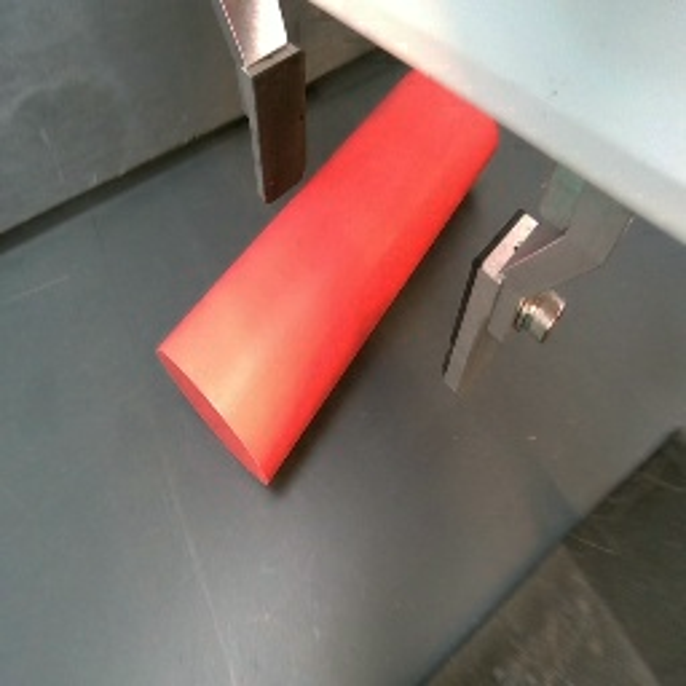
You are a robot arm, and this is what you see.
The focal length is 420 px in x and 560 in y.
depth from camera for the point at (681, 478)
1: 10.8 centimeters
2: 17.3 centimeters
1
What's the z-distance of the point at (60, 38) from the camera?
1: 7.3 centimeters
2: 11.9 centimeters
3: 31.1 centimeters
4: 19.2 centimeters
4
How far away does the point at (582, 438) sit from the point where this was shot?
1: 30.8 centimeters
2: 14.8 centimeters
2
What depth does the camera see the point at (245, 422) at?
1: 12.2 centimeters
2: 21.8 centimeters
1
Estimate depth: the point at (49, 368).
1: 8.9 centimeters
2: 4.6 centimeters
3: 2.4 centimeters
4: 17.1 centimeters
4
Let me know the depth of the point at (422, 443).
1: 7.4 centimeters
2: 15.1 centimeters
2
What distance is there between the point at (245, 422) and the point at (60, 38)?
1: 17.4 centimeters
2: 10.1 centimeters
1
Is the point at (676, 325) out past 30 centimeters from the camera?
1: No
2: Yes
1
